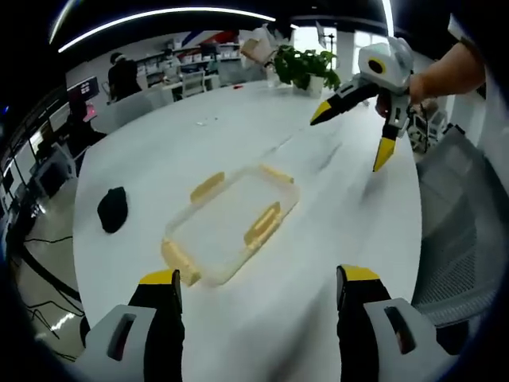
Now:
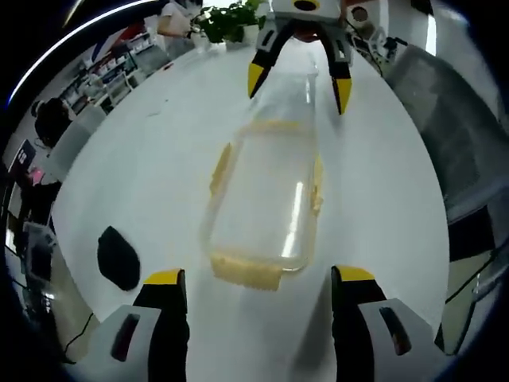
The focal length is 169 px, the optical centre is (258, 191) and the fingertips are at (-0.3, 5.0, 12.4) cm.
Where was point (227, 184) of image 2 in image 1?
[207, 200]
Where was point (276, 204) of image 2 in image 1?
[228, 231]
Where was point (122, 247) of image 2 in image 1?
[121, 204]
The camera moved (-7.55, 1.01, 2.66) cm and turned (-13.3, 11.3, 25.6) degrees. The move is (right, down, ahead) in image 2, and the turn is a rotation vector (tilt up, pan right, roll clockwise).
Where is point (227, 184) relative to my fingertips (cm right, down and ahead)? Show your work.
Match in image 1: (207, 200)
Lens distortion: small
Without the rotation = (207, 200) rotated by (13.3, -11.3, -25.6) degrees = (170, 192)
Shift in x = 170 - 227 = -57 px
Pixels from centre = 170 - 258 = -88 px
Depth = (focal length * move right - pixels from centre * move ahead) / shift = (169 * (-7.55) - (-88) * 2.66) / (-57) = (-1275.95 - (-234.08)) / (-57) = -1041.87 / (-57) = 18.3 cm
Right of the camera = (x - centre x) * depth / focal length = (227 - 258) * 18.3 / 169 = -3.4 cm
Down from the camera = (y - centre y) * depth / focal length = (184 - 191) * 18.3 / 169 = -0.8 cm
Offset = (right, down, depth) - fingertips = (-3.4, -0.8, 18.3) - (-0.3, 5.0, 12.4) = (-3.1, -5.8, 5.9) cm
Is that point where the fingertips would close? no
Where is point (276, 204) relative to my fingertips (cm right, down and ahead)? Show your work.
Match in image 1: (228, 231)
Lens distortion: small
Without the rotation = (228, 231) rotated by (13.3, -11.3, -25.6) degrees = (207, 210)
Shift in x = 207 - 276 = -69 px
Pixels from centre = 207 - 258 = -51 px
Depth = (focal length * move right - pixels from centre * move ahead) / shift = (169 * (-7.55) - (-51) * 2.66) / (-69) = (-1275.95 - (-135.66)) / (-69) = -1140.29 / (-69) = 16.5 cm
Right of the camera = (x - centre x) * depth / focal length = (276 - 258) * 16.5 / 169 = 1.8 cm
Down from the camera = (y - centre y) * depth / focal length = (204 - 191) * 16.5 / 169 = 1.3 cm
Offset = (right, down, depth) - fingertips = (1.8, 1.3, 16.5) - (-0.3, 5.0, 12.4) = (2.1, -3.7, 4.1) cm
Is that point where the fingertips would close? no
